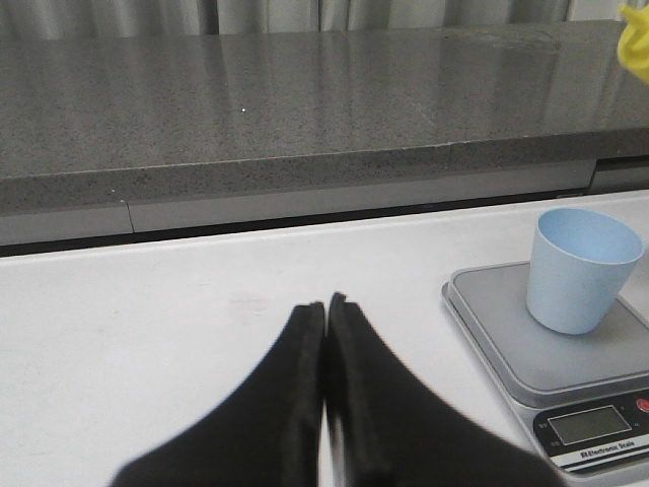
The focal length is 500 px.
Prompt: If you cut the photo in half but wanted to keep the cup at pixel (602,248), which half would you keep, right or left?
Response: right

Prompt: To get the scale at pixel (575,390) centred in the shot as soon as possible, should the camera turn left or right?
Response: right

Prompt: To get the cup at pixel (602,248) out of the picture by the shortest sideways route, do I slide it right or left?
Response: right

